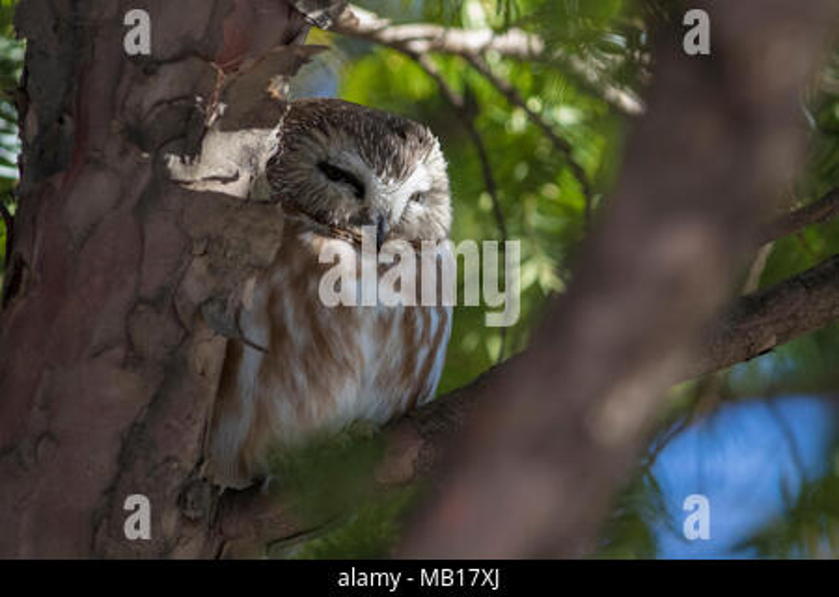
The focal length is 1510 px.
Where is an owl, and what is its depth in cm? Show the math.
Pixel: (291, 312)
Edge pixels: (250, 484), (385, 114)
Span in the image = sqrt((385 - 250)^2 + (484 - 114)^2) = 394 px
True span: about 17.0 cm
Depth = focal length * true span / span in the image = 1510 * 17.0 / 394 = 65.2 cm
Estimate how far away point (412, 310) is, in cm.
66.5
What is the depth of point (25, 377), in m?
0.504
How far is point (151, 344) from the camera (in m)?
0.507
